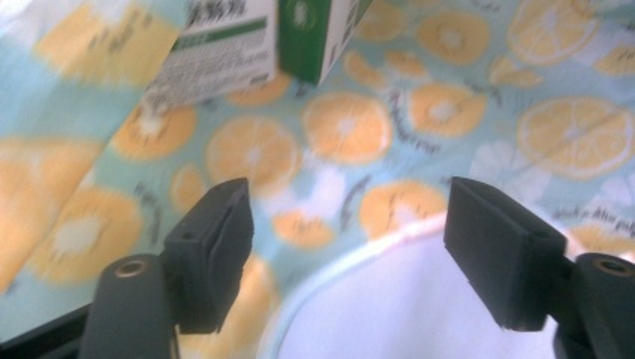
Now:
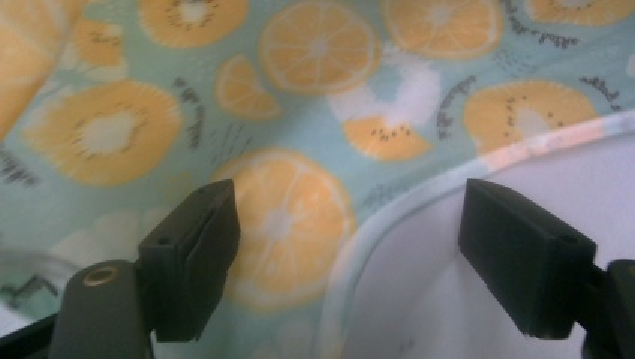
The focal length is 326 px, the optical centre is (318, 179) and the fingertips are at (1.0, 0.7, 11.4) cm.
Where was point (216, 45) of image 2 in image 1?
[170, 155]
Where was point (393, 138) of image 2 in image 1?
[308, 230]
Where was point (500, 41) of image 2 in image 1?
[390, 146]
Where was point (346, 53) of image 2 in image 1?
[274, 159]
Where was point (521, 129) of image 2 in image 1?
[399, 220]
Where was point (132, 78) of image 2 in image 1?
[98, 185]
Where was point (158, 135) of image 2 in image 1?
[122, 233]
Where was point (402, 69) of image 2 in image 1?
[316, 172]
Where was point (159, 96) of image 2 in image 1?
[122, 199]
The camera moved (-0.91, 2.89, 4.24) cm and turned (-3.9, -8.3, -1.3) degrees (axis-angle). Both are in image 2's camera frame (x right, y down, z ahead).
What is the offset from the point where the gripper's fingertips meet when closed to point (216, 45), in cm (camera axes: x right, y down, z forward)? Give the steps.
Match in image 1: (170, 155)
Lens distortion: small
Without the rotation = (170, 155) rotated by (3.9, 8.3, 1.3) degrees = (224, 132)
Parallax in y = 132 − 45 = 87 px
Pixels from centre = 132 − 179 = -47 px
Depth = (focal length × move down − pixels from centre × move ahead) ÷ parallax = (326 × 2.89 − (-47) × 4.24) ÷ 87 = (942.14 − (-199.28)) ÷ 87 = 1141.42 ÷ 87 = 13.1 cm
Right of the camera = (x − centre x) × depth ÷ focal length = (216 − 318) × 13.1 ÷ 326 = -4.1 cm
Down from the camera = (y − centre y) × depth ÷ focal length = (45 − 179) × 13.1 ÷ 326 = -5.4 cm
Offset = (right, down, depth) − fingertips = (-4.1, -5.4, 13.1) − (1.0, 0.7, 11.4) = (-5.1, -6.1, 1.7) cm
Is that point where the fingertips would close? no
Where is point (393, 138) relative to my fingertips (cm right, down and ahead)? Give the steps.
Match in image 1: (308, 230)
Lens distortion: small
Without the rotation = (308, 230) rotated by (3.9, 8.3, 1.3) degrees = (354, 208)
Parallax in y = 208 − 138 = 70 px
Pixels from centre = 208 − 179 = 29 px
Depth = (focal length × move down − pixels from centre × move ahead) ÷ parallax = (326 × 2.89 − 29 × 4.24) ÷ 70 = (942.14 − 122.96) ÷ 70 = 819.18 ÷ 70 = 11.7 cm
Right of the camera = (x − centre x) × depth ÷ focal length = (393 − 318) × 11.7 ÷ 326 = 2.7 cm
Down from the camera = (y − centre y) × depth ÷ focal length = (138 − 179) × 11.7 ÷ 326 = -1.5 cm
Offset = (right, down, depth) − fingertips = (2.7, -1.5, 11.7) − (1.0, 0.7, 11.4) = (1.7, -2.2, 0.3) cm
Is that point where the fingertips would close? no
